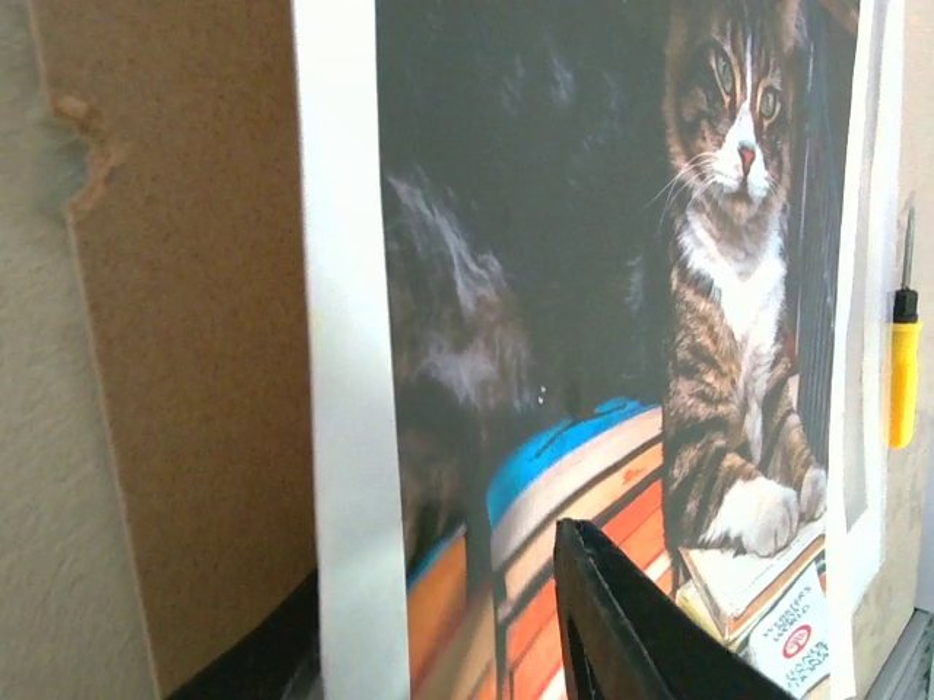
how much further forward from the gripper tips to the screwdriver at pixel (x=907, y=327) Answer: 9.4 in along the approach axis.
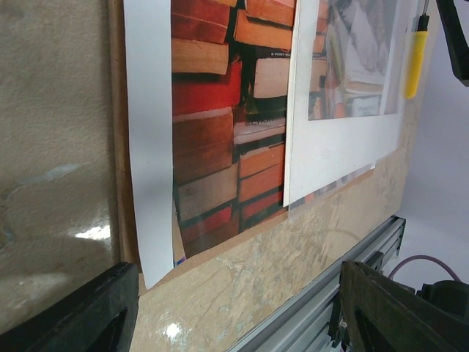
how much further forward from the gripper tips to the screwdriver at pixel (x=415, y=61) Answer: 12.8 in along the approach axis.
